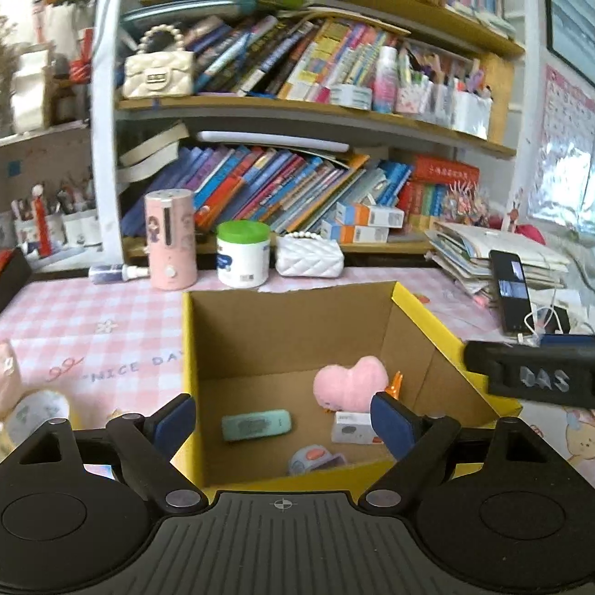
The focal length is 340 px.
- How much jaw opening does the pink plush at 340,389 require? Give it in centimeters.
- ~4.6 cm.
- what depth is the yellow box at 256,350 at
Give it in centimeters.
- ~38.4 cm.
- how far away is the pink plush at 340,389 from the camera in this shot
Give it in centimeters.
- ~33.8 cm.
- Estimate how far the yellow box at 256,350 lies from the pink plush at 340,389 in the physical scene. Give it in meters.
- ~0.106 m.
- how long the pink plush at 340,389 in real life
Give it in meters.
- ~0.078 m.
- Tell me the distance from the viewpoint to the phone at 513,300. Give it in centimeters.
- ~51.7 cm.
